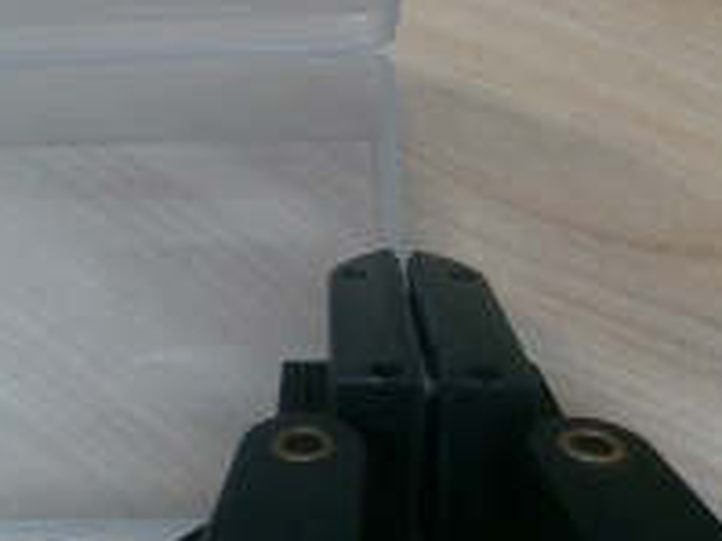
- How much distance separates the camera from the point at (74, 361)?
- 12.0 centimetres.
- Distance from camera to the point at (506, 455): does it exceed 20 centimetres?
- No.
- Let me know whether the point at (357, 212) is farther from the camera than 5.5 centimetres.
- Yes.
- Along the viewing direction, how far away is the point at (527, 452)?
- 7.2 centimetres.
